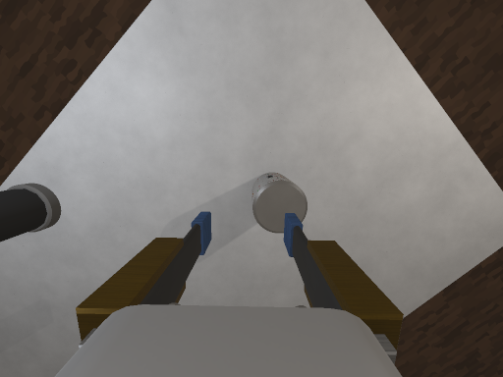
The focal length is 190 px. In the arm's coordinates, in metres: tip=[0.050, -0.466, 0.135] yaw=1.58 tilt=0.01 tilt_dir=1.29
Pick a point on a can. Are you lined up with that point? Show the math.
Can: at (276, 201)
Spot straight below the gripper: (249, 186)
Error right in the image ≈ 0.037 m
Error up in the image ≈ 0.000 m
Image right, in the arm's axes = (cos(yaw), sin(yaw)) = (cos(1.58), sin(1.58)) = (-0.009, 1.000)
Image up, in the arm's axes = (-sin(yaw), cos(yaw)) = (-1.000, -0.009)
Move = error right × image right + error up × image up = 0.037 × (-0.009, 1.000) + 0.000 × (-1.000, -0.009) = (0.000, 0.037) m
Target = tip + move = (0.050, -0.466) + (0.000, 0.037) = (0.050, -0.429) m
Distance to move = √(0.000² + 0.037²) = 0.037 m
Lined up (within 0.02 m)? 0.037 ≥ 0.02, so no
